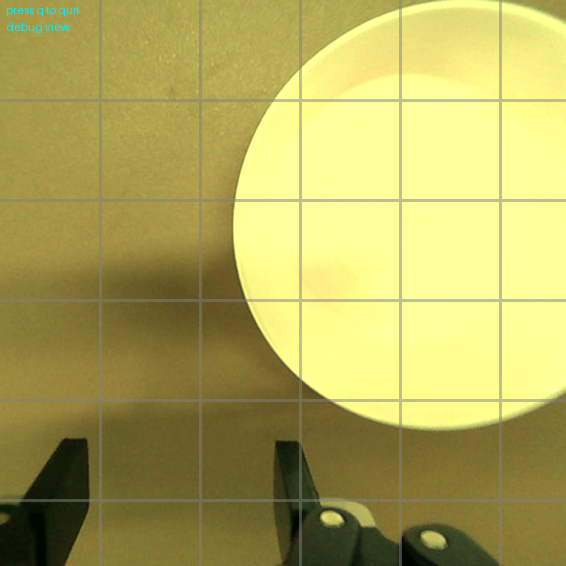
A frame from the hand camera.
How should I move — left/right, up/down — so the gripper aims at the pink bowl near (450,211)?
Right 91 mm, up 76 mm.
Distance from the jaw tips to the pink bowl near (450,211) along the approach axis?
31 mm.
